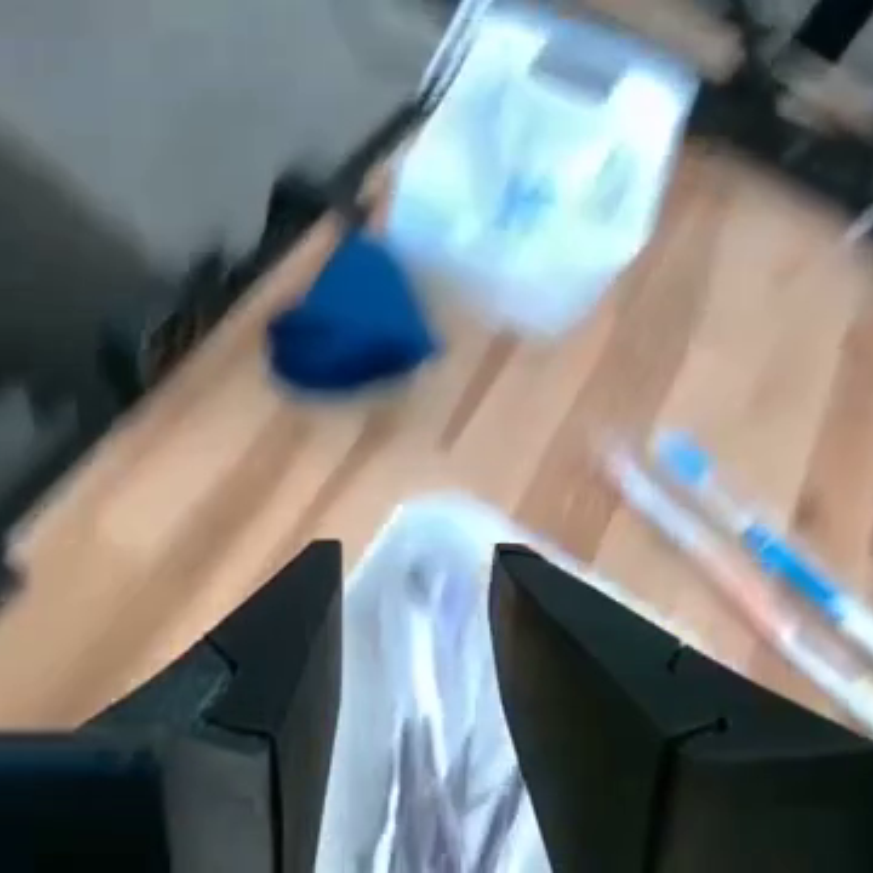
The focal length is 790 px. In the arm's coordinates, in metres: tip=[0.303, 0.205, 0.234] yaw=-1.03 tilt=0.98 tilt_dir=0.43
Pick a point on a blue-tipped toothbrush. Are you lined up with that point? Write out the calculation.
Blue-tipped toothbrush: at (687, 461)
Going straight down, the gripper lands at: (269, 837)
Gap right in the image ≈ 0.223 m
Gap up in the image ≈ 0.194 m
Image right, in the arm's axes = (cos(yaw), sin(yaw)) = (cos(-1.03), sin(-1.03)) = (0.515, -0.857)
Image up, in the arm's axes = (-sin(yaw), cos(yaw)) = (0.857, 0.515)
Move = gap right × image right + gap up × image up = 0.223 × (0.515, -0.857) + 0.194 × (0.857, 0.515) = (0.281, -0.091) m
New position = tip + move = (0.303, 0.205) + (0.281, -0.091) = (0.584, 0.114) m
Distance to move = √(0.281² + (-0.091)²) = 0.295 m
Lined up (within 0.02 m)? 0.295 ≥ 0.02, so no
